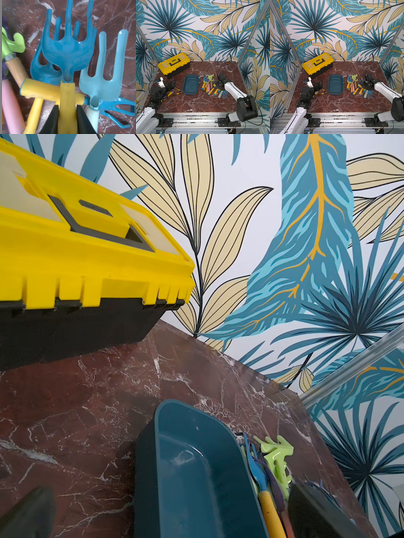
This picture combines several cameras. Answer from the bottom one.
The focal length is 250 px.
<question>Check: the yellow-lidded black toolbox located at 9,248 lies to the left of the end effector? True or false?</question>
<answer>True.</answer>
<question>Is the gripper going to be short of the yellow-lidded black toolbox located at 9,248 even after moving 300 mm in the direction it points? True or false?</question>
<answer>False.</answer>
